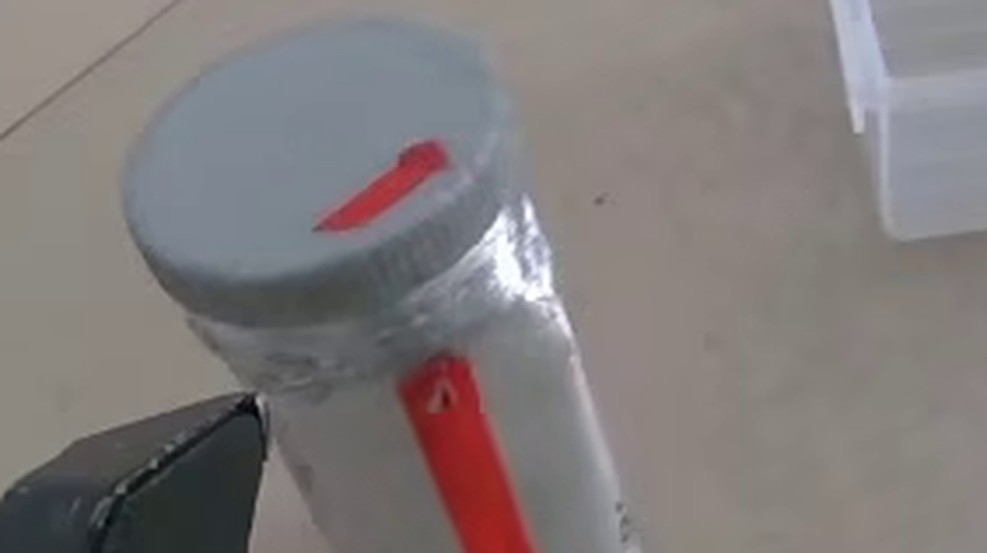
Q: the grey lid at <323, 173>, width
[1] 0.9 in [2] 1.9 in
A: [2]
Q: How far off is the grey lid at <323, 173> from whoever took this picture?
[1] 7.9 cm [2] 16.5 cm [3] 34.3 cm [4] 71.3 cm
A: [2]
